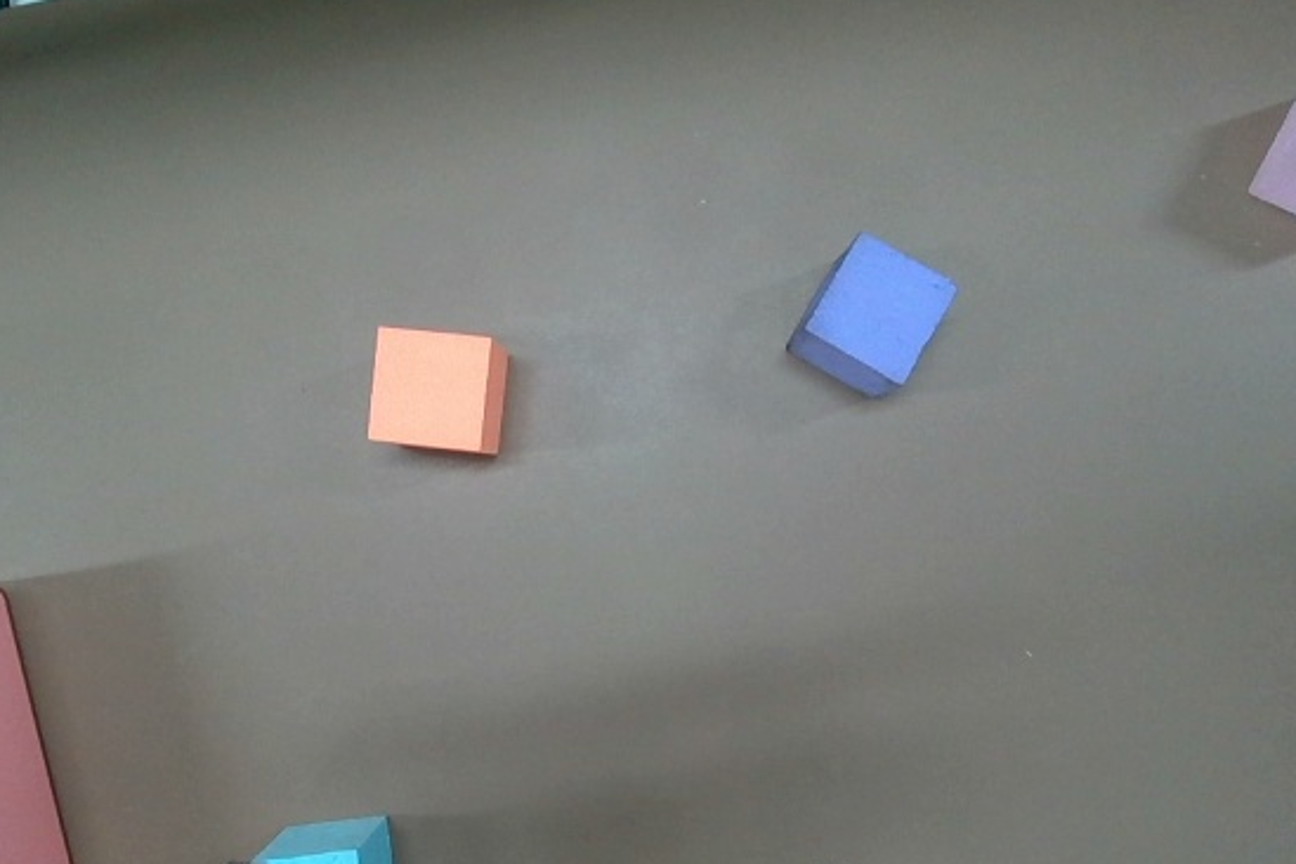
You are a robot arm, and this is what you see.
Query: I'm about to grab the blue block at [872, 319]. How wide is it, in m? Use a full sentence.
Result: The blue block at [872, 319] is approximately 0.059 meters in width.
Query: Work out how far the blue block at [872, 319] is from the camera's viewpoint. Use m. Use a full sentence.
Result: Relative to the camera, the blue block at [872, 319] sits at a depth of 0.470 meters.
